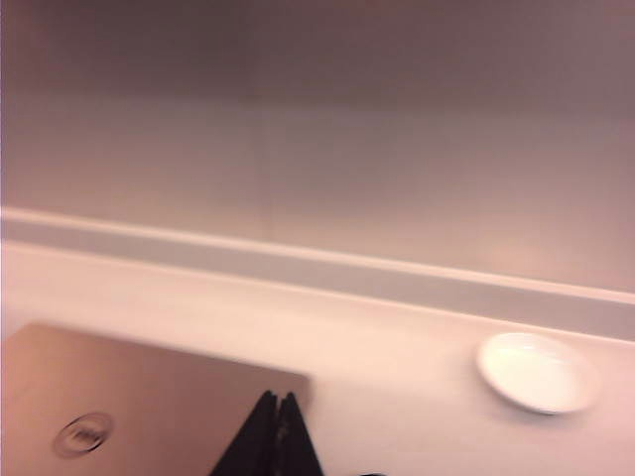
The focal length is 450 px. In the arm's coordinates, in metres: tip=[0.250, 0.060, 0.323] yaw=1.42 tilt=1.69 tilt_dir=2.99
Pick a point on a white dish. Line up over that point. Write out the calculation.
White dish: at (536, 373)
Going straight down, the gripper lands: below the image
Error right in the image: about 0.218 m
Error up in the image: about 0.281 m
Image right, in the arm's axes = (cos(yaw), sin(yaw)) = (cos(1.42), sin(1.42)) = (0.150, 0.989)
Image up, in the arm's axes = (-sin(yaw), cos(yaw)) = (-0.989, 0.150)
Move = error right * image right + error up * image up = 0.218 * (0.150, 0.989) + 0.281 * (-0.989, 0.150) = (-0.245, 0.258) m
Goal = tip + move = (0.250, 0.060) + (-0.245, 0.258) = (0.005, 0.318) m
Length of the move = sqrt((-0.245)^2 + 0.258^2) = 0.356 m
Lined up before the move (within 0.02 m)? 0.356 >= 0.02, so no
